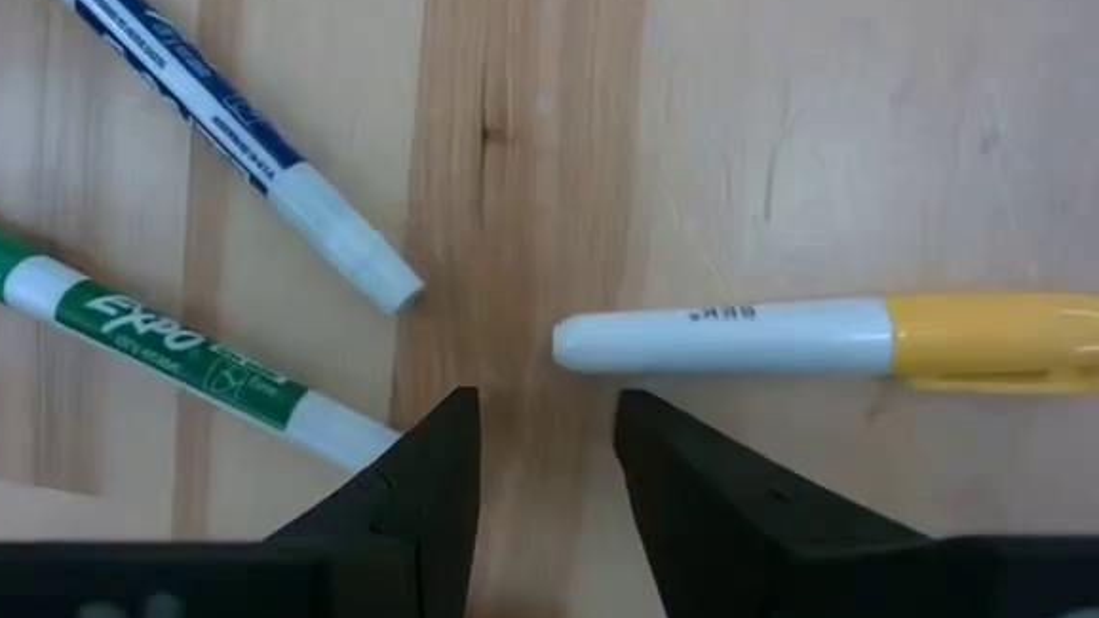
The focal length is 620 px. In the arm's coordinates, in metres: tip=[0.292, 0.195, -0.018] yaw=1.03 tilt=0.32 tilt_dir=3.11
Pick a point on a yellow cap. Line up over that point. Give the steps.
Yellow cap: pixel (995, 337)
Spot straight below the gripper: (552, 406)
Gap right in the picture ≈ 0.063 m
Gap up in the picture ≈ 0.016 m
Picture right, in the arm's axes = (cos(yaw), sin(yaw)) = (cos(1.03), sin(1.03)) = (0.515, 0.857)
Picture up, in the arm's axes = (-sin(yaw), cos(yaw)) = (-0.857, 0.515)
Move = gap right × picture right + gap up × picture up = 0.063 × (0.515, 0.857) + 0.016 × (-0.857, 0.515) = (0.019, 0.062) m
Target = tip + move = (0.292, 0.195) + (0.019, 0.062) = (0.311, 0.257) m
Length of the move = √(0.019² + 0.062²) = 0.065 m
Lined up before the move (within 0.02 m)? 0.065 ≥ 0.02, so no
